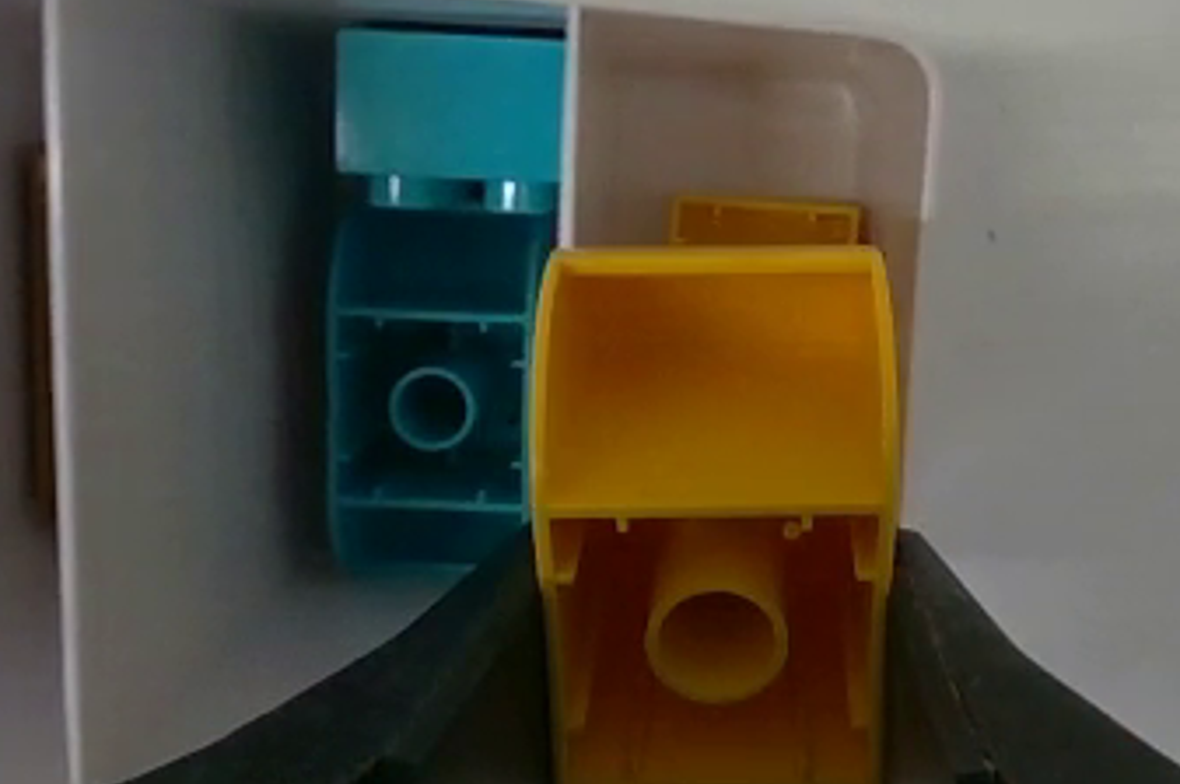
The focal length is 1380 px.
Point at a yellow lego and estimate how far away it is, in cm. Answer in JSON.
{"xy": [719, 390], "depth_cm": 13.2}
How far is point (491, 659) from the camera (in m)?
0.105
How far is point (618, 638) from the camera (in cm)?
13.9
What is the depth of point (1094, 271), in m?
0.263
